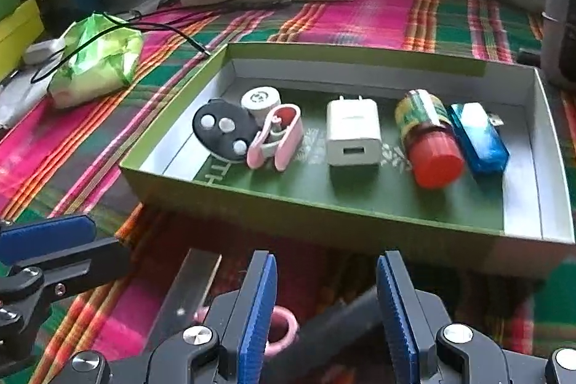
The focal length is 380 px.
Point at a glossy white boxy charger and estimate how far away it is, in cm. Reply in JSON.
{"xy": [354, 140], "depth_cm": 21.5}
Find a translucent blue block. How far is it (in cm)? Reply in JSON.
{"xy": [480, 140], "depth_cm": 21.1}
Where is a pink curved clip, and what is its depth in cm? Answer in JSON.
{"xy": [277, 136], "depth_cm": 23.5}
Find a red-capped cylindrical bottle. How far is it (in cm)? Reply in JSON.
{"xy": [428, 140], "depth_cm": 19.7}
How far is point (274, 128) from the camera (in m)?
0.241
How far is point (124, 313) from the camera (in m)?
0.170
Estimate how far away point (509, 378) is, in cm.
6.1
